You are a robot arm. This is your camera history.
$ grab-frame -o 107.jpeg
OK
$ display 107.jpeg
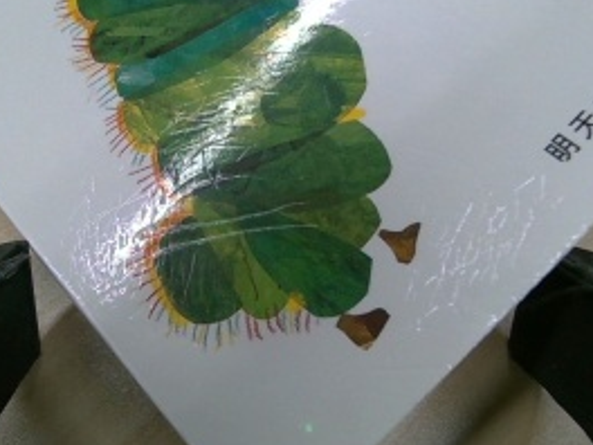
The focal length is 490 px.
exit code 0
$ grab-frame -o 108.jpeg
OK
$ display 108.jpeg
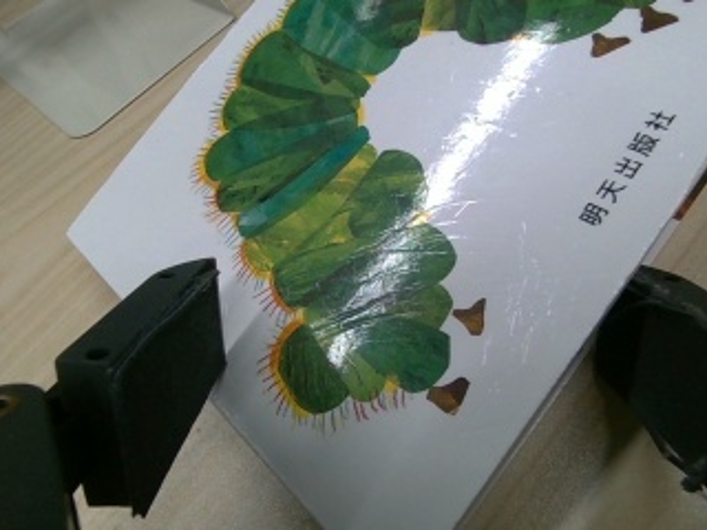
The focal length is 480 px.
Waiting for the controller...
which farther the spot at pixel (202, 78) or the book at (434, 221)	the spot at pixel (202, 78)
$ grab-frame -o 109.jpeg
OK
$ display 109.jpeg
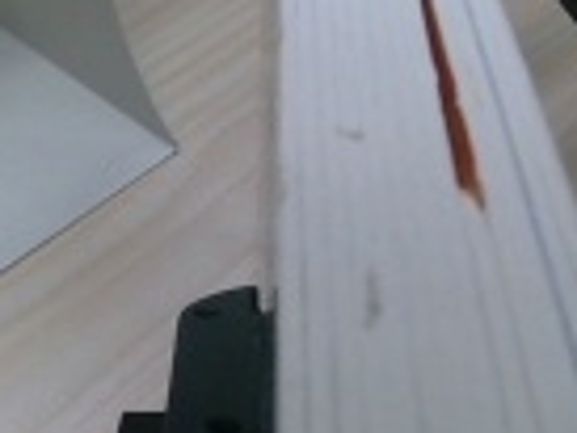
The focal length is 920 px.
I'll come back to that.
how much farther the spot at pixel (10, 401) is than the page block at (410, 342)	140 mm
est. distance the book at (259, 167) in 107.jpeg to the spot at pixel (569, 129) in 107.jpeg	47 mm
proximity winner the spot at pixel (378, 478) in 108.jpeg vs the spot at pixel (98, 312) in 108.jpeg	the spot at pixel (378, 478) in 108.jpeg
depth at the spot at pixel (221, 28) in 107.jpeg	89 mm
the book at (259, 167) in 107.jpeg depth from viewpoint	82 mm
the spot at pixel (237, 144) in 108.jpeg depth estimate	112 mm
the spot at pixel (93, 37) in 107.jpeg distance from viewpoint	90 mm
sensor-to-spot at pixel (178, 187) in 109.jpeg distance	264 mm
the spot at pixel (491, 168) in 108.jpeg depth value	86 mm
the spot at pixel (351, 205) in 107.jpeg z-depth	79 mm
